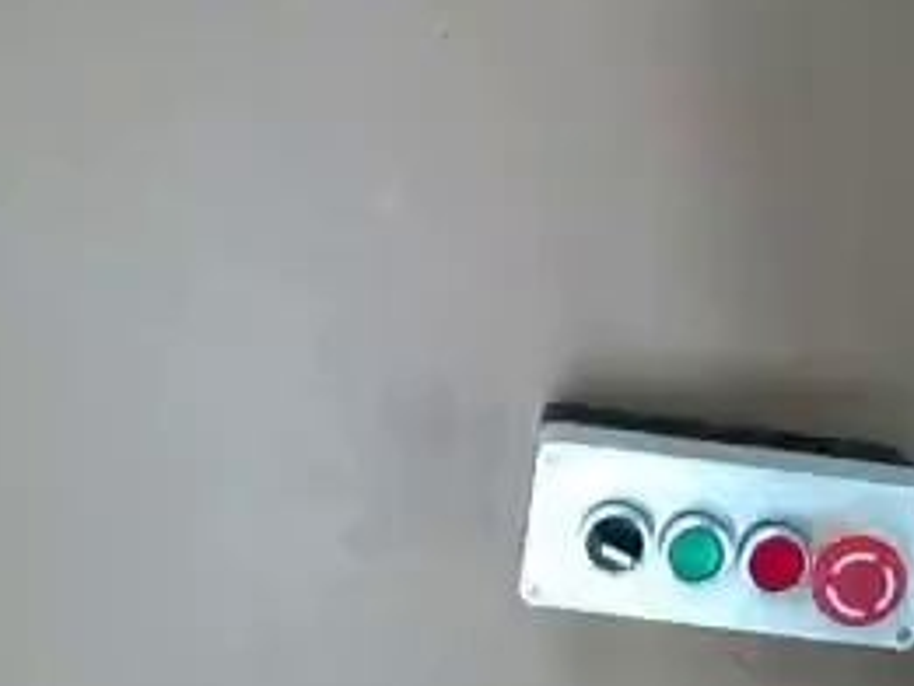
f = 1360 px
[request] For the green button at (695, 551), the stationary target, which direction must the red mushroom stop button at (856, 579) be moved horizontally in the image?
[reply] left
[request] Is the red mushroom stop button at (856, 579) too wide to fit in a gripper that opens to 20mm? (Y/N)
[reply] Y
